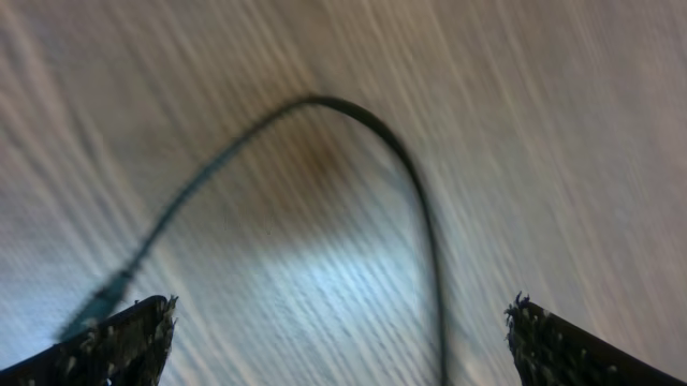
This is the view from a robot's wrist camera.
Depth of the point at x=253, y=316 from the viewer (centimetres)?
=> 18.4 cm
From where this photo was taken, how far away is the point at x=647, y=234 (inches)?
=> 9.1 in
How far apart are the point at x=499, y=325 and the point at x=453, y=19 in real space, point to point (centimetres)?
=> 18.3 cm
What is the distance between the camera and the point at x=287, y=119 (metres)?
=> 0.176 m
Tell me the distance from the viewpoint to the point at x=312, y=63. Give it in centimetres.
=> 17.6 cm
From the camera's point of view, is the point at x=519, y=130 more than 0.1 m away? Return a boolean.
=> true
